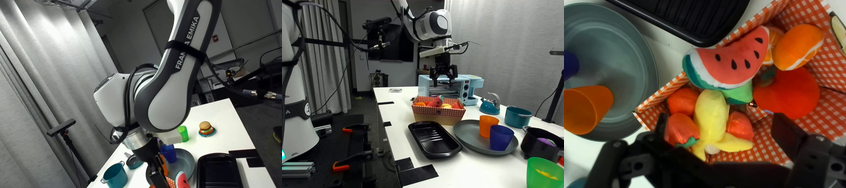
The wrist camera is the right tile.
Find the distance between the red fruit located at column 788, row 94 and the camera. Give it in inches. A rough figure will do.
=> 10 in
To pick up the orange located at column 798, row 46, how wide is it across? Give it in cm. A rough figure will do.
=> 4 cm
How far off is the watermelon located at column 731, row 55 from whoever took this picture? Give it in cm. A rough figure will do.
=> 20 cm
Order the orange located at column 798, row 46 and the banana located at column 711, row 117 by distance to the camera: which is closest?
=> The orange
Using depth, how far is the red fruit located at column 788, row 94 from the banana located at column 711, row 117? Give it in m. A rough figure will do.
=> 0.10 m
